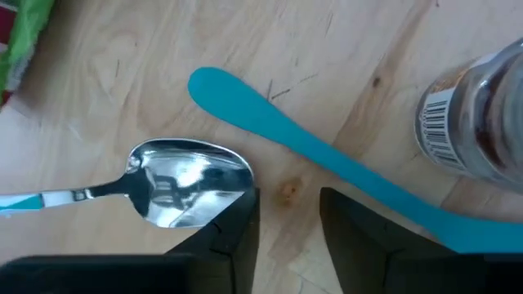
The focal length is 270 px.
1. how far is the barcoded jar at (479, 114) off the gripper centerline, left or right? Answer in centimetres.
4.5 cm right
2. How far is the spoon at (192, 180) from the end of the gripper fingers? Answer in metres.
~0.042 m
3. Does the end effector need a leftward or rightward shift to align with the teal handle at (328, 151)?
Right
